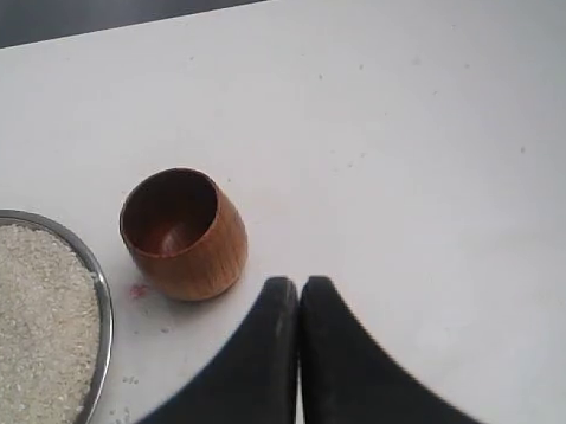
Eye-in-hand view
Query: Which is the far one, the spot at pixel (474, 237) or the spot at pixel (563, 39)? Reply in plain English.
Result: That would be the spot at pixel (563, 39).
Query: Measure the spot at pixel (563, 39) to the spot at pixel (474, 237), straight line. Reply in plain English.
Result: Around 216mm, point to point.
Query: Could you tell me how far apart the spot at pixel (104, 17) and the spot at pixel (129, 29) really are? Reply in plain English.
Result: Best guess: 234mm.
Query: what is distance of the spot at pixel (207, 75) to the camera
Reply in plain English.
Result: Depth: 547mm.
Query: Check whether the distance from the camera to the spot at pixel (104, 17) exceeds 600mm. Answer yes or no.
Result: Yes
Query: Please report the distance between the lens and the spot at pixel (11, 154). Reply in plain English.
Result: Looks like 533mm.
